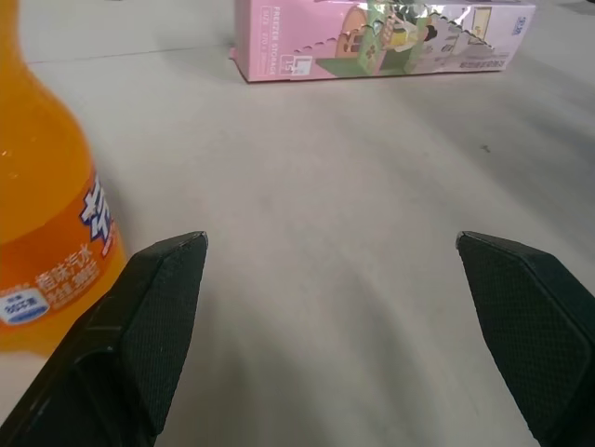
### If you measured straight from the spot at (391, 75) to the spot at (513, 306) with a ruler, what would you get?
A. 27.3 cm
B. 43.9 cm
A.

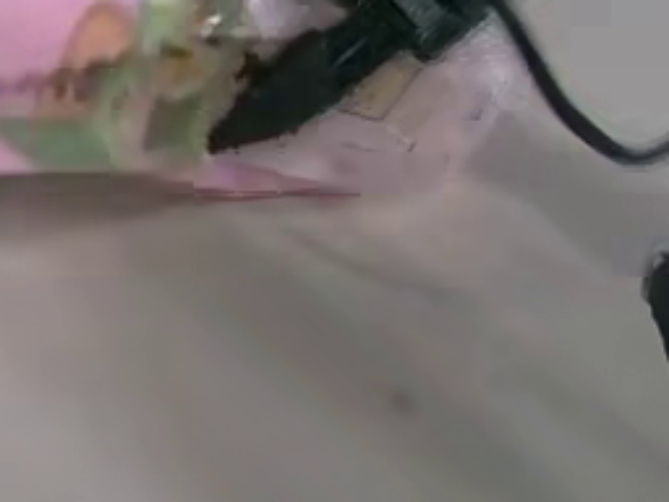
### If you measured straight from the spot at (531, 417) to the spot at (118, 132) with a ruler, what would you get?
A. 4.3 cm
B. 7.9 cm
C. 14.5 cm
C.

